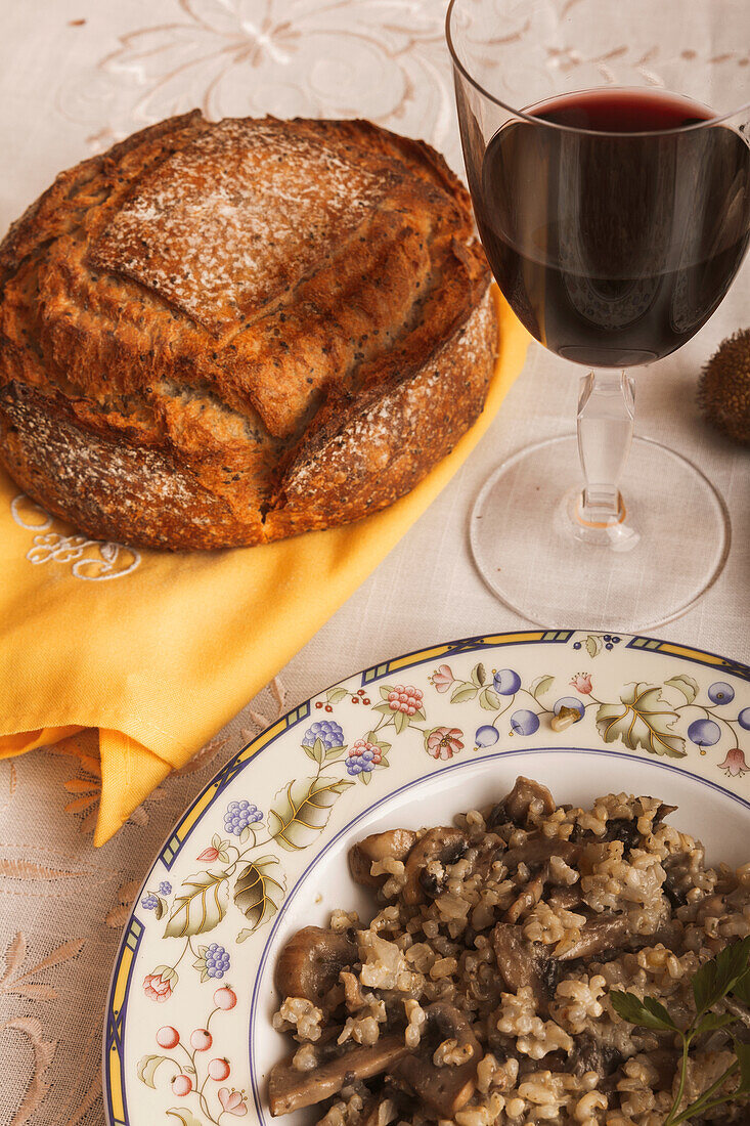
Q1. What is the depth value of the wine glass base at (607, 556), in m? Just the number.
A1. 0.462

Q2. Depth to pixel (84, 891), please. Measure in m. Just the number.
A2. 0.409

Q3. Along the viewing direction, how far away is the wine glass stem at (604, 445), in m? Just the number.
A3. 0.457

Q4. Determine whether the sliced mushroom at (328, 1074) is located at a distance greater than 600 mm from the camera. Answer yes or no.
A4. no

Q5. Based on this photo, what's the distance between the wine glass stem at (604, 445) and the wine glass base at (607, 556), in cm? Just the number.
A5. 3.2

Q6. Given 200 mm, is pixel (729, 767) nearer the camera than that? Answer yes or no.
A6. no

